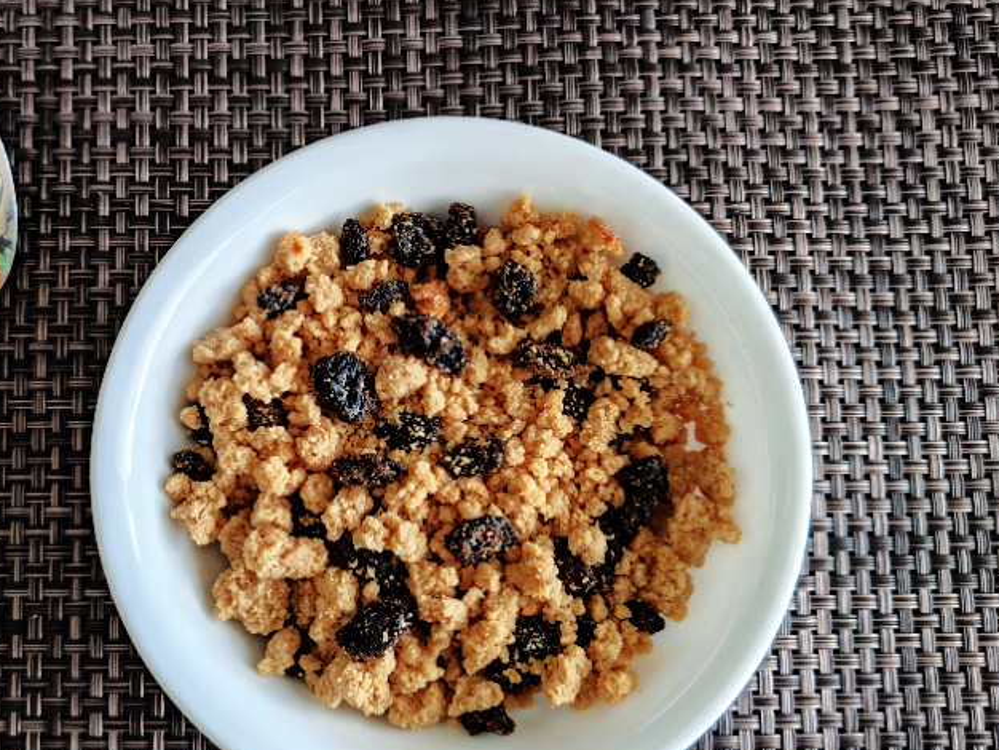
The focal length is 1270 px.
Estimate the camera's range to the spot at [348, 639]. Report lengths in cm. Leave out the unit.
24.9

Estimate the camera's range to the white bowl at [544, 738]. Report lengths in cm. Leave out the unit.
25.6

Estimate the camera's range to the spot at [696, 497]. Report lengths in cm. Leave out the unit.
25.3

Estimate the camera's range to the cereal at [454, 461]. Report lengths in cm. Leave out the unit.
25.0

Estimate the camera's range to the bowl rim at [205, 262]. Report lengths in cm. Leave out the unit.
25.0

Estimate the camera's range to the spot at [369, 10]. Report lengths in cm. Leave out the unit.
30.0

